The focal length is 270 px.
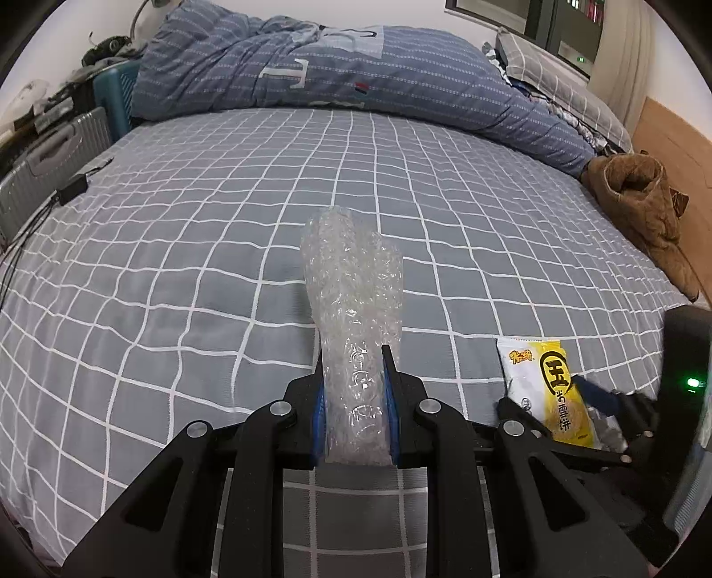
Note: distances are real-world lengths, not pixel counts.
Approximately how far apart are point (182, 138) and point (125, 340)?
0.50 meters

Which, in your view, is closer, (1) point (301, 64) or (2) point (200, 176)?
(2) point (200, 176)

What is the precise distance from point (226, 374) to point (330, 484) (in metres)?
0.09

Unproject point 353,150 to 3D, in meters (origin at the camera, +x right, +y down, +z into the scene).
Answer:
(-0.001, -0.241, 0.422)

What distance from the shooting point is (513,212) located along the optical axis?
353mm

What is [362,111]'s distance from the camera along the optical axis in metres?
0.62

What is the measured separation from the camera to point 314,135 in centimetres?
45.9

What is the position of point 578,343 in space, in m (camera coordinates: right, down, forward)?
(0.223, 0.050, 0.199)

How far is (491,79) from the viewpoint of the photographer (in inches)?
20.24

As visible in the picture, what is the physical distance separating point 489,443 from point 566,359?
196 mm

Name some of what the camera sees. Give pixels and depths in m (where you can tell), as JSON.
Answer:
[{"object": "grey suitcase", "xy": [49, 160]}, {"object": "brown fleece garment", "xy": [641, 209]}, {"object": "rumpled blue duvet", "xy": [356, 76], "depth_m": 0.522}, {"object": "wrapper", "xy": [545, 387], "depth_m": 0.165}, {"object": "grey checked bed", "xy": [223, 249], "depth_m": 0.219}]

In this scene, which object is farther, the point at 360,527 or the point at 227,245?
the point at 227,245

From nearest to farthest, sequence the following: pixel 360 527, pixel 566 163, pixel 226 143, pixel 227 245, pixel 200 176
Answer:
pixel 360 527, pixel 227 245, pixel 200 176, pixel 226 143, pixel 566 163

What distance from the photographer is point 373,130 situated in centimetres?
52.0

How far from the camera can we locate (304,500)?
10.8 centimetres

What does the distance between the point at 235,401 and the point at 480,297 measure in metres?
0.21

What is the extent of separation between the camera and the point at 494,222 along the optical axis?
318 millimetres

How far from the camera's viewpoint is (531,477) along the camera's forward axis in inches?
1.66
